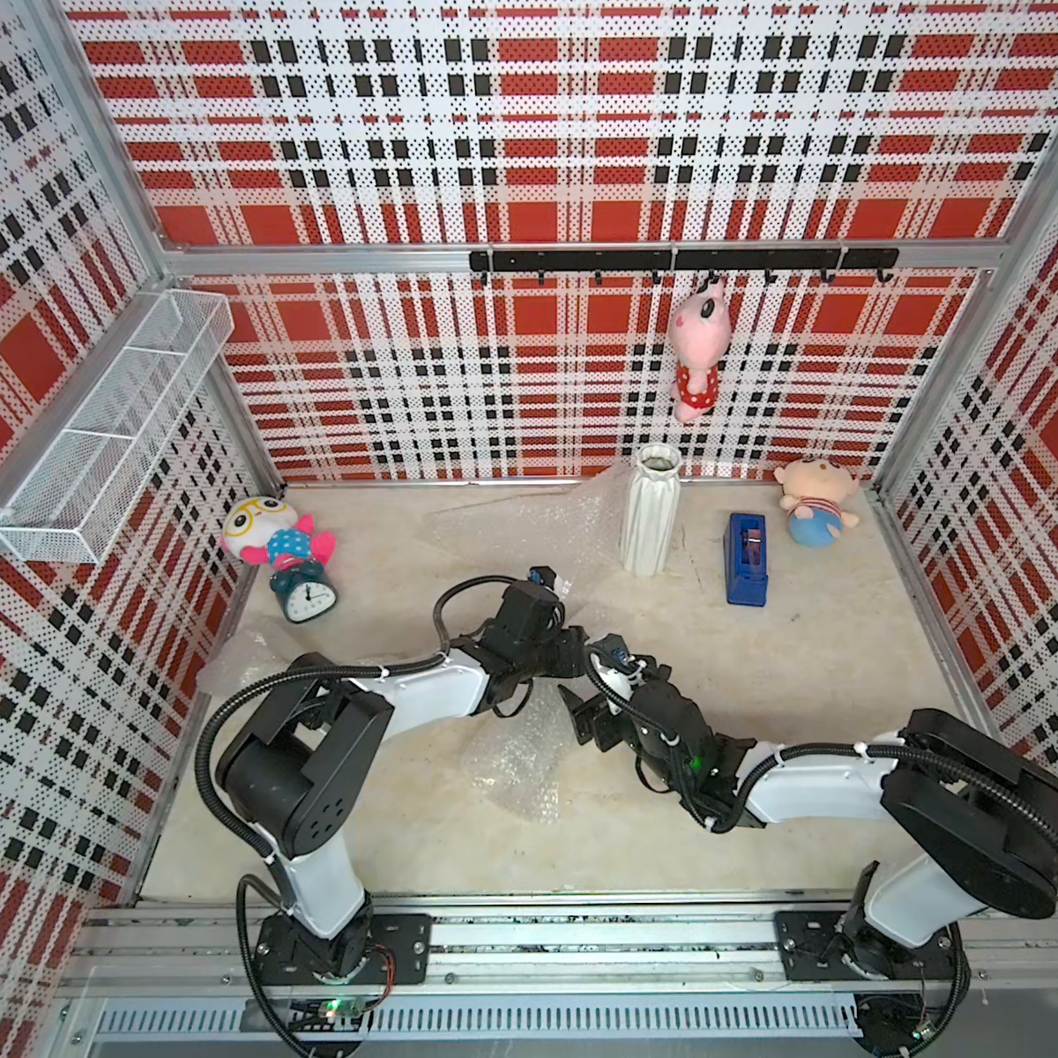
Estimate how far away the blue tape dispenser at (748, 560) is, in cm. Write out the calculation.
True size ~ 15.2 cm
Edges: (748, 515), (748, 605)
Size in the image = 605 - 515 = 90 px
Focal length ~ 650 px
Distance from the camera = focal length * true size / size in the image = 650 * 15.2 / 90 = 109.8 cm
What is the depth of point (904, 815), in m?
0.457
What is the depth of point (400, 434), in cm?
120.4
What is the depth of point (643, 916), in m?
0.781
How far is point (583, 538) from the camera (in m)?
1.092
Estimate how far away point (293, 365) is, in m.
1.070
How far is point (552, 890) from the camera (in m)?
0.800
